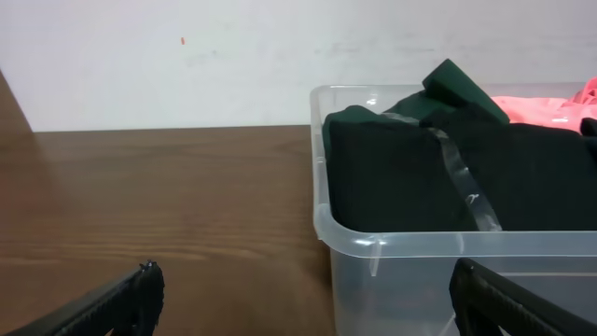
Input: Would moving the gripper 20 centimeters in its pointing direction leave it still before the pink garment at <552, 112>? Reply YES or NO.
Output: YES.
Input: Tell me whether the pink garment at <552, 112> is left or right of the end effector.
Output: The side of the gripper that the pink garment at <552, 112> is on is the right.
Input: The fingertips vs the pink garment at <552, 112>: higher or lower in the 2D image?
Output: In the 2D image, the fingertips appear lower than the pink garment at <552, 112>.
